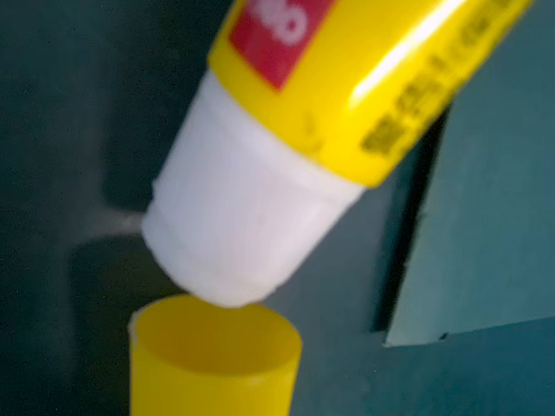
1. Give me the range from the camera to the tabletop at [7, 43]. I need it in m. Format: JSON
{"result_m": 0.051}
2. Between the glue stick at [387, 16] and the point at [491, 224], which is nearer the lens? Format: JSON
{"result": "glue stick at [387, 16]"}
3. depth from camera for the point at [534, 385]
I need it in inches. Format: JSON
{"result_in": 6.4}
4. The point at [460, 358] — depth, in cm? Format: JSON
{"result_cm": 13.0}
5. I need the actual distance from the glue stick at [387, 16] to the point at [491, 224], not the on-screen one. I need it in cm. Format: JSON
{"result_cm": 8.1}
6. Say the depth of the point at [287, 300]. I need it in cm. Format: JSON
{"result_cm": 8.8}
